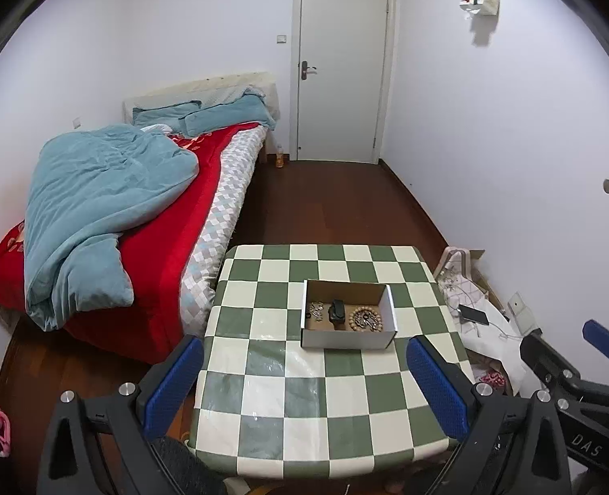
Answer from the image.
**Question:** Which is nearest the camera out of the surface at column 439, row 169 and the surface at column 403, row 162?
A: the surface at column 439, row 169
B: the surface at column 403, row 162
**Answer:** A

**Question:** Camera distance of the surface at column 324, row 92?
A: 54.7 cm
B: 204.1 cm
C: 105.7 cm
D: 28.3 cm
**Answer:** B

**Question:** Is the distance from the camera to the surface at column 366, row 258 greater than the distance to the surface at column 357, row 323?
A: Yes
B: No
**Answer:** A

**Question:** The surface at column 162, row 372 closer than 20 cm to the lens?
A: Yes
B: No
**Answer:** A

